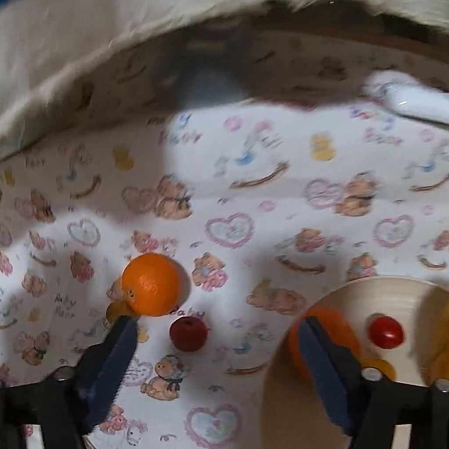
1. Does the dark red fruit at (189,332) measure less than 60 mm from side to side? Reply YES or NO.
YES
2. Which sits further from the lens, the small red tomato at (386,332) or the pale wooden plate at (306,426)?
The small red tomato is farther.
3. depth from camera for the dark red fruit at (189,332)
The camera is 183 mm from the dark red fruit at (189,332).
